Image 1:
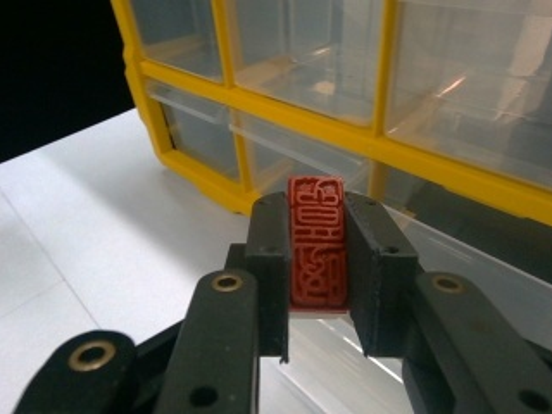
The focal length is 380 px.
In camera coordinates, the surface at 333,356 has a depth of 23.6 centimeters.
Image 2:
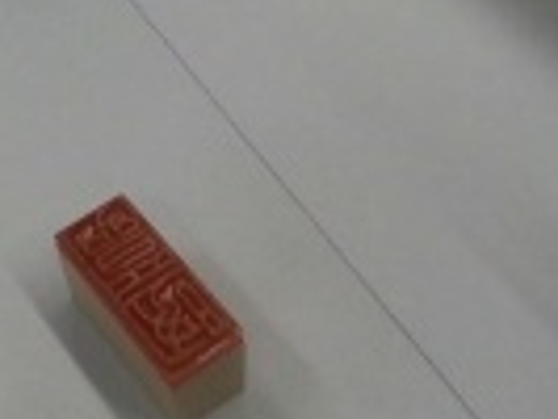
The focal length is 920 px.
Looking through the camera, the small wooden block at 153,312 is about 14.9 centimeters away.
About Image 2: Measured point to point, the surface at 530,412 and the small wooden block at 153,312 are 7.1 centimeters apart.
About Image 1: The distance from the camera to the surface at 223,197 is 34.5 centimeters.
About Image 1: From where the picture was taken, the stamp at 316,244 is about 9.6 centimeters away.
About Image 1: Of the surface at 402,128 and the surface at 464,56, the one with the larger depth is the surface at 402,128.
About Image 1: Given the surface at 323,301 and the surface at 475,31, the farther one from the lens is the surface at 475,31.
